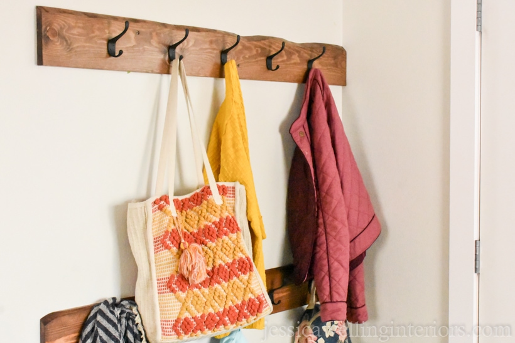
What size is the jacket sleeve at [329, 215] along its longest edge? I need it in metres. Maybe 0.65m.
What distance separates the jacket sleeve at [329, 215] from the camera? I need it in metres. 1.99m.
